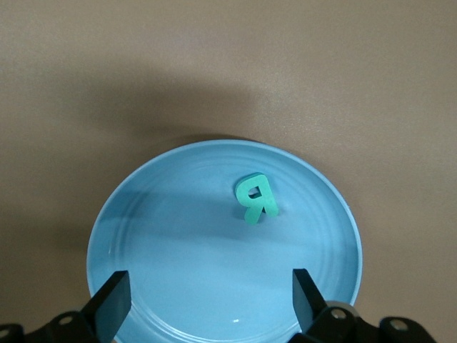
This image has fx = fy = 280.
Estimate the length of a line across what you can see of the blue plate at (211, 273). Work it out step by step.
Actual size: about 18.7 cm
Edges: (90, 241), (360, 241)
Size in pixels = 360 - 90 = 270 px
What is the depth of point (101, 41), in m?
0.184
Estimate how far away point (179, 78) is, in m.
0.190
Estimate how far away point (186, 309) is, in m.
0.223
